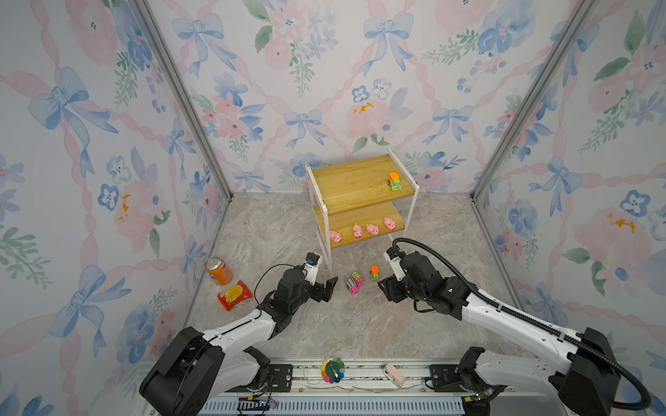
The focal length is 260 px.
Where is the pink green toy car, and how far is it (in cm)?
(356, 277), 92.7 cm
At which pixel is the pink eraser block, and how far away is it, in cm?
(390, 371), 74.1 cm
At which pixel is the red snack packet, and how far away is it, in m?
(238, 292), 0.902 m
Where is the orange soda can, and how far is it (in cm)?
(216, 267), 86.2 cm
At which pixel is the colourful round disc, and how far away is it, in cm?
(332, 371), 76.0 cm
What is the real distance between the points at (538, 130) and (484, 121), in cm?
17.7
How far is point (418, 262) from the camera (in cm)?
59.9
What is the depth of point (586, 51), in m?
0.72
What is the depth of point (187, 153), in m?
0.94
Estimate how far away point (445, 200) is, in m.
1.21
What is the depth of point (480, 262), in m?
1.00
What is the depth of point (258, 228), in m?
1.10
